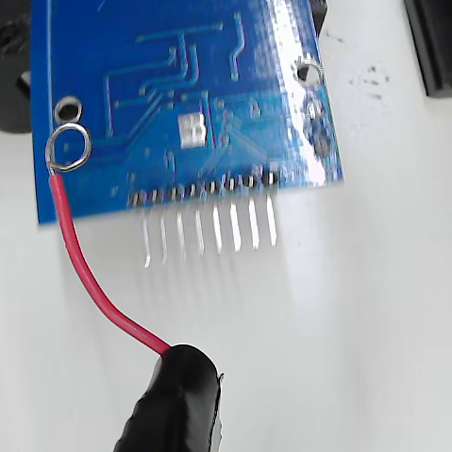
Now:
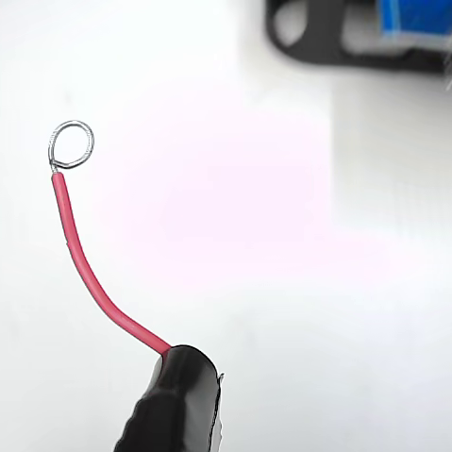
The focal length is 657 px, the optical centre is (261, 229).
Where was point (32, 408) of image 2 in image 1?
out of view
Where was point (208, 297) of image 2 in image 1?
out of view
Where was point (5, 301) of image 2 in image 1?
out of view
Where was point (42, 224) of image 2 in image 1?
out of view
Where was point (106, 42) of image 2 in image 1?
out of view
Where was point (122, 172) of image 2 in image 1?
out of view
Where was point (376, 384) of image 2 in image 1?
out of view
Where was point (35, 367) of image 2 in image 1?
out of view
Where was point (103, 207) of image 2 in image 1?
out of view
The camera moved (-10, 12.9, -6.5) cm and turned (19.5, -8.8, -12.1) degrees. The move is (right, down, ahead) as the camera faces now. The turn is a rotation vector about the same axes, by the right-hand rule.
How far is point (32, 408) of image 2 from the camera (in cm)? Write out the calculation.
Same point in image 1: out of view, so can't triangulate
Depth: about 26.0 cm
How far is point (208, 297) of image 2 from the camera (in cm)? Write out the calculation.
Same point in image 1: out of view, so can't triangulate
Depth: about 28.1 cm
